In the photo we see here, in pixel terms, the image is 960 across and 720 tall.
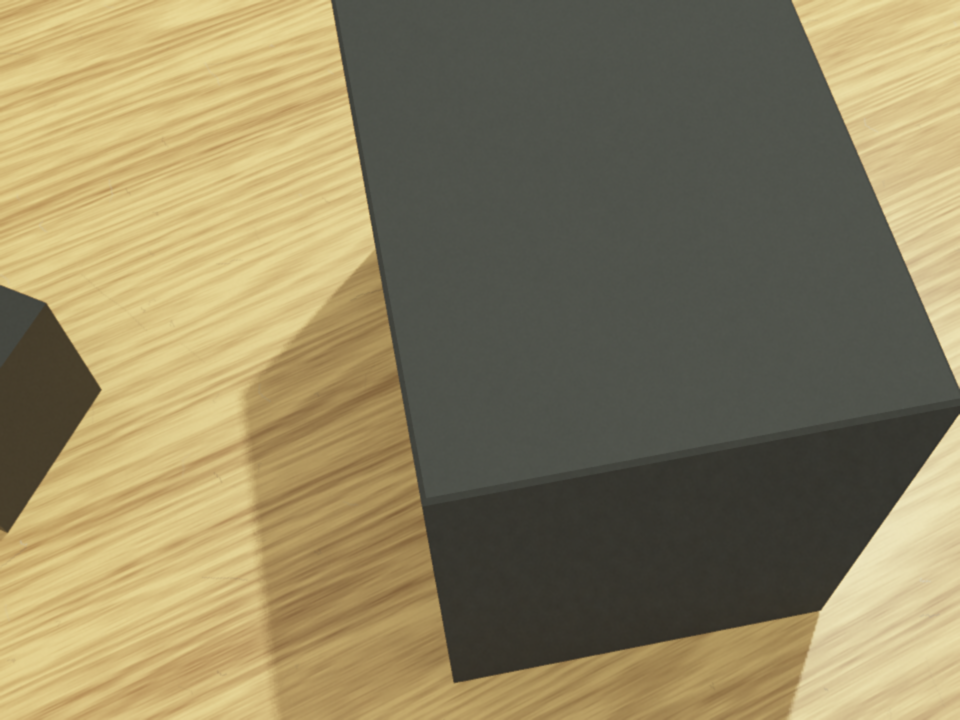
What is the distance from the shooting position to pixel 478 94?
206mm

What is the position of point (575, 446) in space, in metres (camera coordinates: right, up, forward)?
(0.014, -0.012, 0.174)

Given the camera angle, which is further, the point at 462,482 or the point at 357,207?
the point at 357,207

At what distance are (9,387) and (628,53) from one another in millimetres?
144

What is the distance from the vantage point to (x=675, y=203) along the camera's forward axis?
0.19 metres

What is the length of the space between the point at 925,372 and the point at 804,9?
197 millimetres

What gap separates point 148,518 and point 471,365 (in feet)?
0.41

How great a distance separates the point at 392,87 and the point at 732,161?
0.190ft

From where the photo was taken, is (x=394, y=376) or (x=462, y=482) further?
(x=394, y=376)

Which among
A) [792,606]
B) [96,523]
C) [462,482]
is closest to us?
[462,482]

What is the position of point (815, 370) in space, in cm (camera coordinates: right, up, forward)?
(4.9, -0.2, 17.9)

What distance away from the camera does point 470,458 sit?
0.569ft

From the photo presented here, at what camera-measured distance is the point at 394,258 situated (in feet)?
0.62

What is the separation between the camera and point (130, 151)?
0.33 m

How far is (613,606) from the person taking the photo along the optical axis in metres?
0.23

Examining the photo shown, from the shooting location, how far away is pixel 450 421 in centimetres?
17.6

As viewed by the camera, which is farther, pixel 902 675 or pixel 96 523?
pixel 96 523

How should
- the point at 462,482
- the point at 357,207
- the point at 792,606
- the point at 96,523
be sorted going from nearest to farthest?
the point at 462,482, the point at 792,606, the point at 96,523, the point at 357,207

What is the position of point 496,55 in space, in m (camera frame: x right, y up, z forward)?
(0.003, 0.052, 0.210)

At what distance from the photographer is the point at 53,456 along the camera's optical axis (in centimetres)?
28.2

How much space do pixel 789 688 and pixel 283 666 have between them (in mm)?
106

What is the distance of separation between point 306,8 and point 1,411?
0.15 m

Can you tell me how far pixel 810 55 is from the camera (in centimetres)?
20.8
